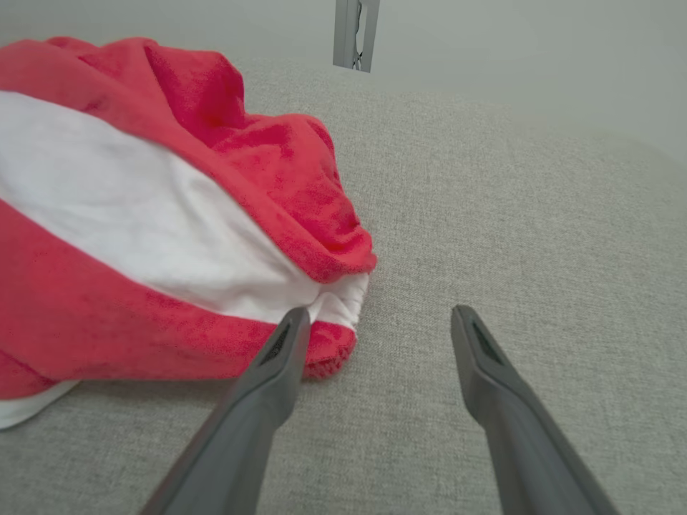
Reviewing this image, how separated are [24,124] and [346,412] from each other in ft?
0.45

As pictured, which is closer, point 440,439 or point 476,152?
point 440,439

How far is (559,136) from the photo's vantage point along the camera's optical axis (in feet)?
0.96

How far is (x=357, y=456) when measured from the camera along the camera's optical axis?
10.8 cm

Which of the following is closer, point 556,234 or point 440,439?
point 440,439

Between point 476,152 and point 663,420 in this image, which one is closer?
point 663,420

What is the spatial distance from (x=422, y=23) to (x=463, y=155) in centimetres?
43.7

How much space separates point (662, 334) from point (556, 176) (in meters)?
0.13

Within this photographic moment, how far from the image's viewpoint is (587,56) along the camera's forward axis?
20.36 inches

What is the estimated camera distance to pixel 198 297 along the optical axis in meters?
0.10

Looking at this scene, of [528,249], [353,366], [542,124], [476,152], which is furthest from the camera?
[542,124]

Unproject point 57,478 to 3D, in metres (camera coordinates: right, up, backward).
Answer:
(-0.080, -0.062, -0.101)

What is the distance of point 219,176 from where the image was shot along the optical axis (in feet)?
0.33

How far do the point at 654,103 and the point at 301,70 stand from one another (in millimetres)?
604

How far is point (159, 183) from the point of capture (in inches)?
4.12

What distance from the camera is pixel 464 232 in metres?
0.18

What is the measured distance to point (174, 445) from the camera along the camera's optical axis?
0.11 meters

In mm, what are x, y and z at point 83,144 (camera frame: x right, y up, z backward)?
(-78, 34, -110)

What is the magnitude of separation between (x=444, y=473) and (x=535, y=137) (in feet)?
0.91

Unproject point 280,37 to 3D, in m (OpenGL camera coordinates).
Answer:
(-0.105, 0.372, -0.598)

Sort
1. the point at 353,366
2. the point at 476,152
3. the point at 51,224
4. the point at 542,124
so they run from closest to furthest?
the point at 51,224
the point at 353,366
the point at 476,152
the point at 542,124

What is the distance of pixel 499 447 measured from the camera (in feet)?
0.22

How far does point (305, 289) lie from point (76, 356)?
0.204 ft
